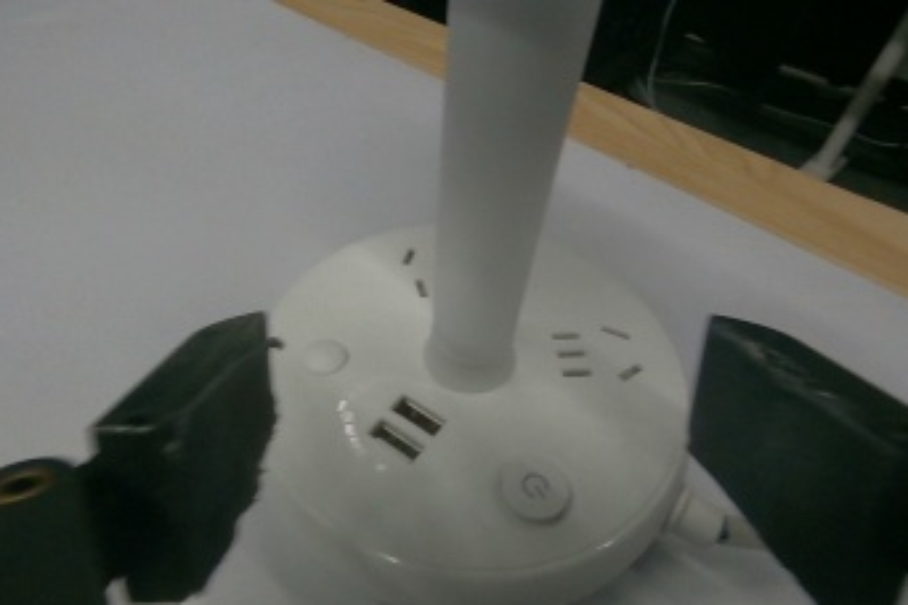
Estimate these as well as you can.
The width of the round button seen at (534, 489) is 1.5 centimetres.
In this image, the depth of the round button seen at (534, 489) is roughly 12.8 centimetres.
